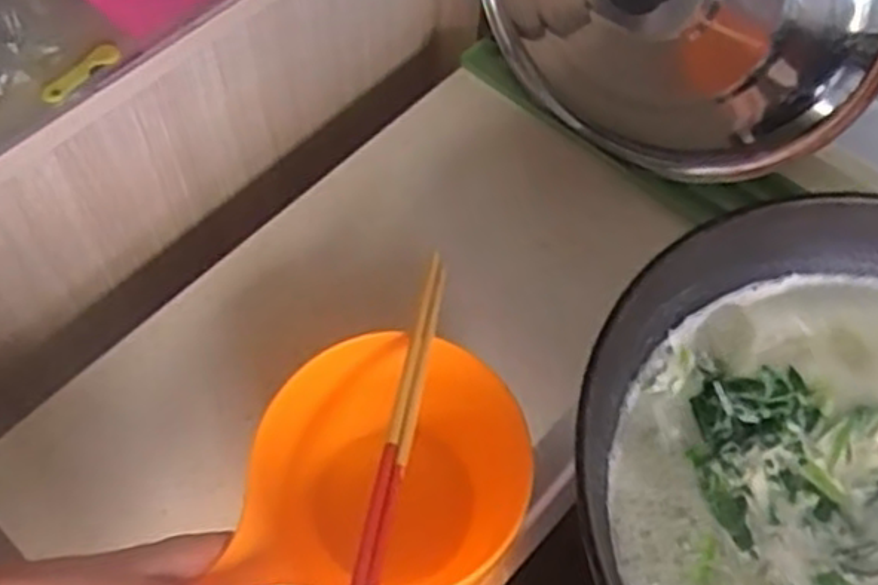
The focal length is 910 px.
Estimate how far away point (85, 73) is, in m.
0.617
